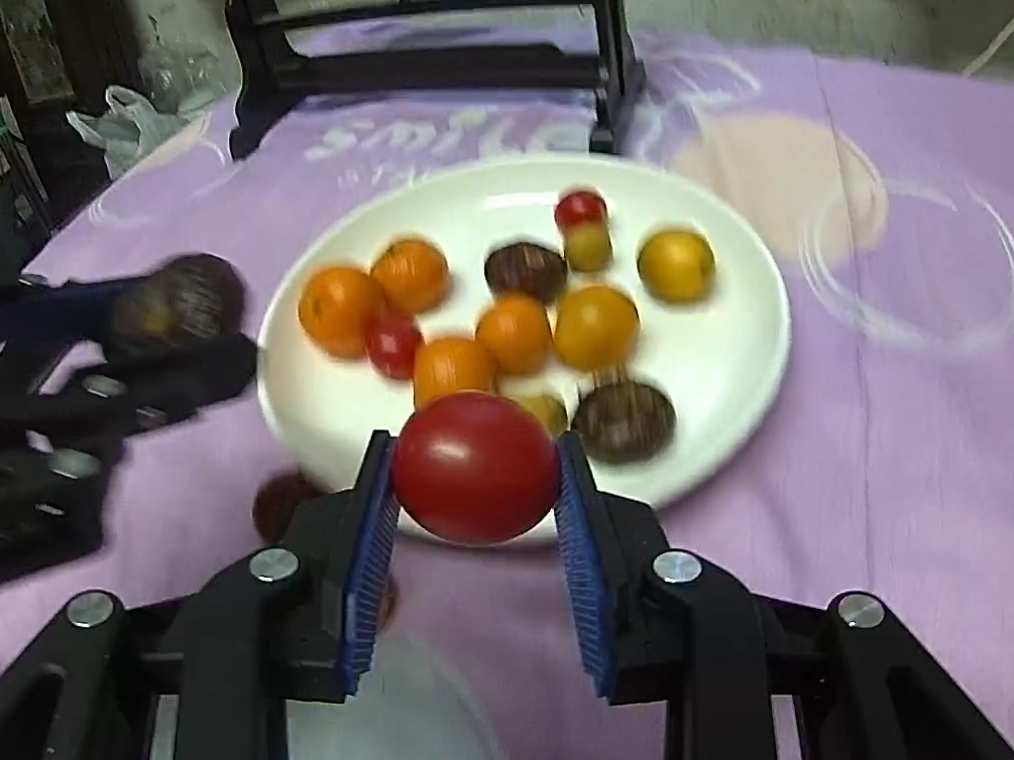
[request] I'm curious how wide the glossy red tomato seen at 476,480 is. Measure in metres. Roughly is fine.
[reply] 0.03 m
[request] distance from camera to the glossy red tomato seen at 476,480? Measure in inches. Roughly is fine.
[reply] 4 in
